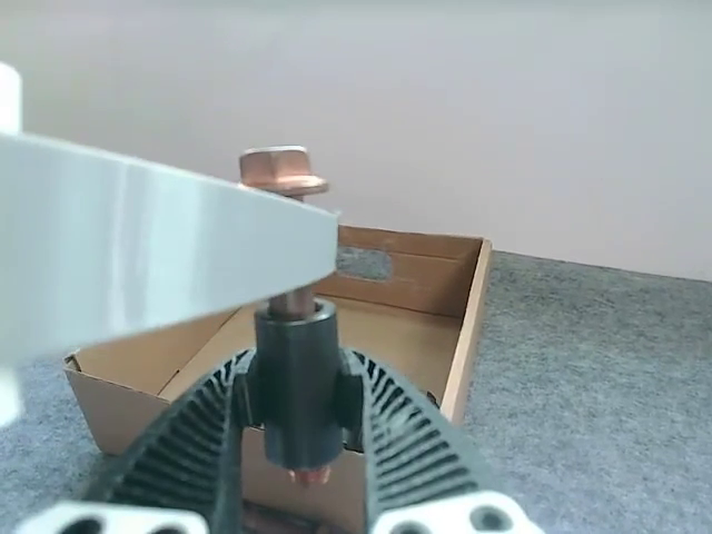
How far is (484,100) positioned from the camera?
0.387 metres

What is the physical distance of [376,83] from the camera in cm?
40.8

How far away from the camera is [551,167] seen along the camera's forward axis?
39.6 cm

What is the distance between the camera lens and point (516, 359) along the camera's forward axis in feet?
1.046

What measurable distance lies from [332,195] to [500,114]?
0.553ft

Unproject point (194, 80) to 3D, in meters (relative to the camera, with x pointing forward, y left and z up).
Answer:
(0.464, 0.156, 0.171)

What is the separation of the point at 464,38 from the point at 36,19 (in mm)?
420

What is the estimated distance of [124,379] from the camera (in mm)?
286

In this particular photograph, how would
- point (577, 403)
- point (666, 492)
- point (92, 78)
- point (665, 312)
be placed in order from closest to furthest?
point (666, 492) → point (577, 403) → point (665, 312) → point (92, 78)

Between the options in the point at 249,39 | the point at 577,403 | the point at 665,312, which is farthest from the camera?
the point at 249,39

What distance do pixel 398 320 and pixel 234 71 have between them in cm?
26.9

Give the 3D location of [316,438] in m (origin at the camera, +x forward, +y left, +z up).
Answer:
(0.109, 0.010, -0.037)

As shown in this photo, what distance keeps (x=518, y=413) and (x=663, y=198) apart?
0.713ft

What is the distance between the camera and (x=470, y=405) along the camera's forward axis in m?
0.286

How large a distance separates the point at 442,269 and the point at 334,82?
0.626 ft

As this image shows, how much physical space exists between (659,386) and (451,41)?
0.272m

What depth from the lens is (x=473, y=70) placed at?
0.380 m

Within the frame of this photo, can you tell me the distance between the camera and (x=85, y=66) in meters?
0.497

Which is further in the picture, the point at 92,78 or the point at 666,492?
the point at 92,78

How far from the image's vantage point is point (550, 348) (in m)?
0.326

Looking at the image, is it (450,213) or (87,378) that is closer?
(87,378)

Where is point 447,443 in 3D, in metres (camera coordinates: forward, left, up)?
(0.089, -0.015, -0.031)

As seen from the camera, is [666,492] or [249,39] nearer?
[666,492]
